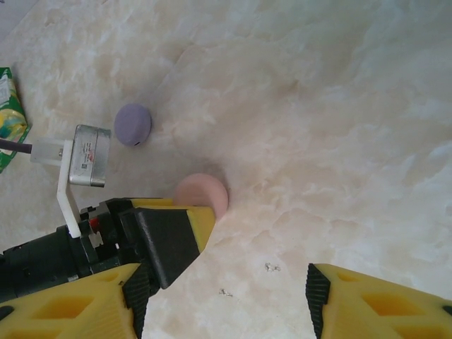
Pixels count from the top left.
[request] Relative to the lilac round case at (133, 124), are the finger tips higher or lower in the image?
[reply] lower
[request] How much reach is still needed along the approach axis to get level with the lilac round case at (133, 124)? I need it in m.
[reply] 0.231 m
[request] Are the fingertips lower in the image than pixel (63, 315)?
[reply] no
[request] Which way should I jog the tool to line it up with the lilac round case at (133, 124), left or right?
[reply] left
